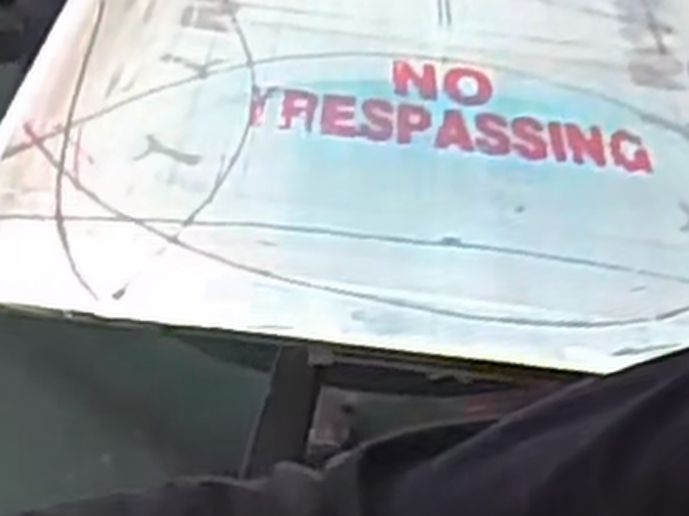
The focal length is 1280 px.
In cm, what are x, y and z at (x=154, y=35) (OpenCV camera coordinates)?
(-14.5, -17.1, 97.9)

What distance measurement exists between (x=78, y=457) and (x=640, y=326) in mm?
1367

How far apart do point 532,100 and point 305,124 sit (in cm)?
17.6

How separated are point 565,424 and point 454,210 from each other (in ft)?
1.520

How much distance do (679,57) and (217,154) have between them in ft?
1.403

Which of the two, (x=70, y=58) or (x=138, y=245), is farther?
(x=70, y=58)

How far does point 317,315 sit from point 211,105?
25.3cm

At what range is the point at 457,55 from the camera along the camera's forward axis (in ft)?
3.351

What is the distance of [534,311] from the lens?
738mm

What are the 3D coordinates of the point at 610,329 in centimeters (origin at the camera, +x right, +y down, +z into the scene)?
(15.3, 4.1, 73.4)

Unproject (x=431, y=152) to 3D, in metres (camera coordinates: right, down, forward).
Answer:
(0.060, -0.073, 0.884)

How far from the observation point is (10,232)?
29.37 inches

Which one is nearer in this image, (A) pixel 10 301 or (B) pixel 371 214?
(A) pixel 10 301

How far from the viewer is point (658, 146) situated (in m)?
0.922

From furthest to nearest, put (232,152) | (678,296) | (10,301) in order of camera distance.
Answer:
(232,152), (678,296), (10,301)

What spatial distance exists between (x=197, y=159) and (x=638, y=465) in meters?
0.548

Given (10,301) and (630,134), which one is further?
(630,134)

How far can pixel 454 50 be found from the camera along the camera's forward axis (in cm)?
102.8

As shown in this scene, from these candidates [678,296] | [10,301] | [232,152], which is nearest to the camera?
[10,301]

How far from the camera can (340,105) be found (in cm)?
92.8

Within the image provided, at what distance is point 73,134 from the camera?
0.845 m

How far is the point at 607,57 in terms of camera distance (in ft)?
3.400

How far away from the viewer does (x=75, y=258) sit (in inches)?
29.16
